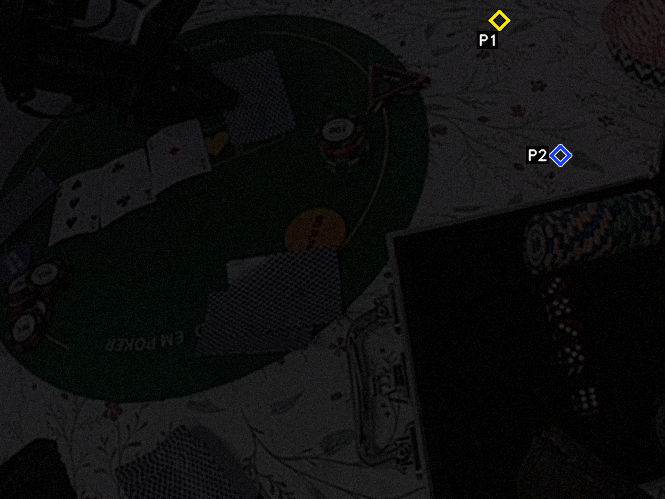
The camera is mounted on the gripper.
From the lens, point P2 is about 0.42 m away.
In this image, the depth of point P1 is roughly 0.53 m.
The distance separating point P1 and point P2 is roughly 0.20 m.
